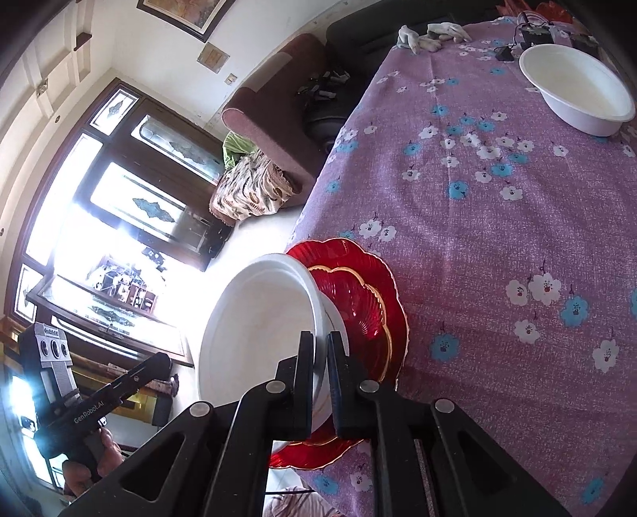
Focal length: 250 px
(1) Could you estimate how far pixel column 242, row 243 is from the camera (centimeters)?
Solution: 236.4
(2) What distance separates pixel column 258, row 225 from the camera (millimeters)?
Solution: 2245
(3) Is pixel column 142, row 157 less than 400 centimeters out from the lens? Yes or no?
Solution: Yes.
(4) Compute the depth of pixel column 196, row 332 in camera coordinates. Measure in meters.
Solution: 2.399
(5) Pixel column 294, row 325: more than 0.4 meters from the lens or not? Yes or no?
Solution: No.
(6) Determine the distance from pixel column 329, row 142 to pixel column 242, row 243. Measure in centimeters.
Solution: 143.4
